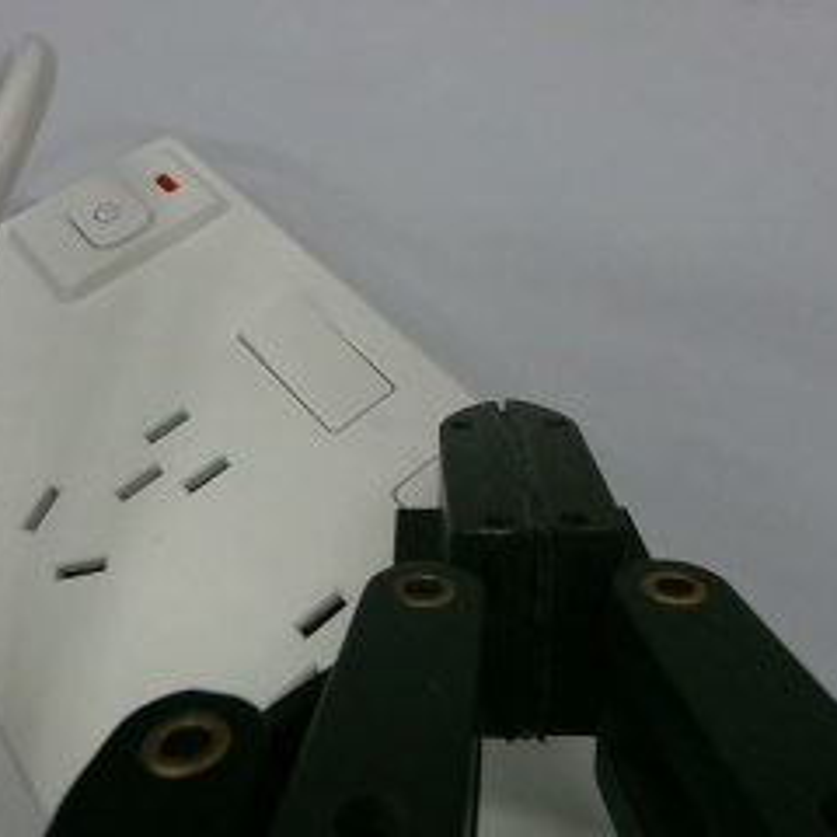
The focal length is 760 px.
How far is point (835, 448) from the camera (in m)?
0.147
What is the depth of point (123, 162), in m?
0.166
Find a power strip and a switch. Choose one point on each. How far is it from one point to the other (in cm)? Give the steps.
Power strip: pixel (197, 409), depth: about 12.9 cm
Switch: pixel (109, 217), depth: about 15.4 cm
Gap in the image plane: about 4.7 cm
Depth gap = 15.4 - 12.9 = 2.5 cm
Distance = sqrt(gap in the image plane^2 + depth gap^2) = sqrt(4.7^2 + 2.5^2) = 5.3 cm
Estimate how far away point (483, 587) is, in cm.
7.2
